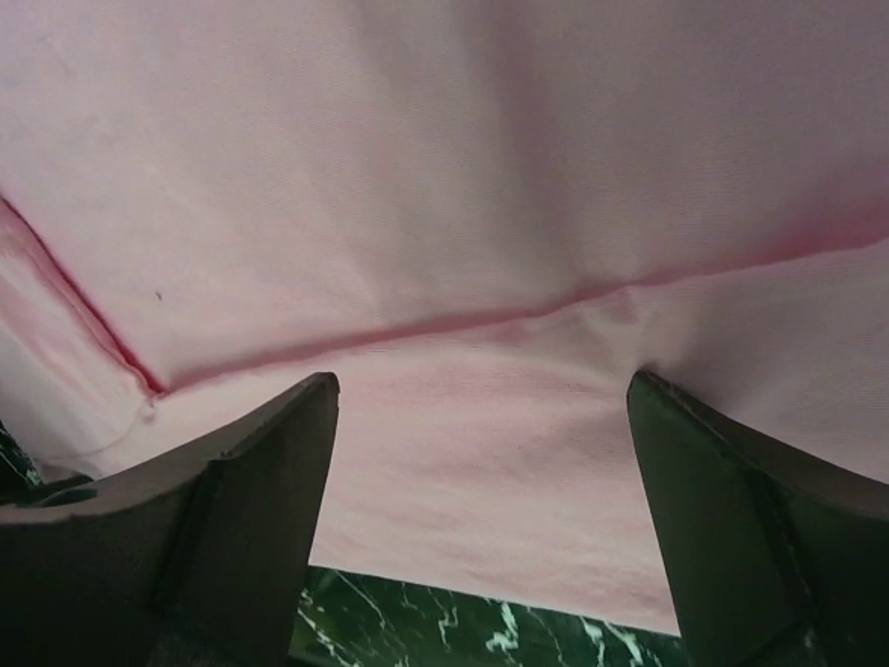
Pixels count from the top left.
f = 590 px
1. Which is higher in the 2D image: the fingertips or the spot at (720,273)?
the spot at (720,273)
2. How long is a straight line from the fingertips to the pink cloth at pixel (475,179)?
5.1cm
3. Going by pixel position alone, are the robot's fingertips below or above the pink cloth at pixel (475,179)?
below
